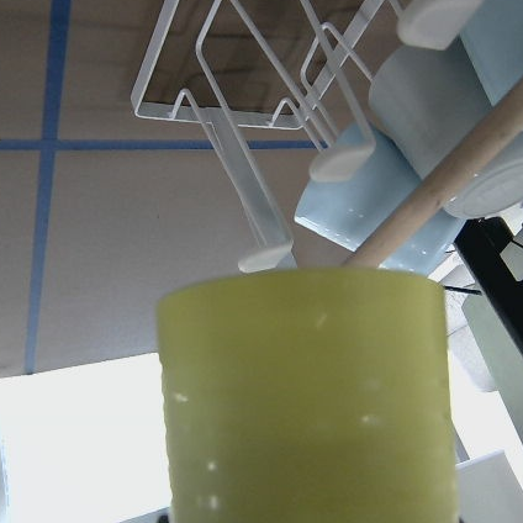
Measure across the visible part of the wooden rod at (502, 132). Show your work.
Actual span ≈ 1.3 cm
Edges: (486, 116), (511, 141)
Apparent span = sqrt((511 - 486)^2 + (141 - 116)^2) = 35 px
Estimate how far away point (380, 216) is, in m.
0.316
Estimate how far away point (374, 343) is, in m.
0.121
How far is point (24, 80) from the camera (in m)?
0.333
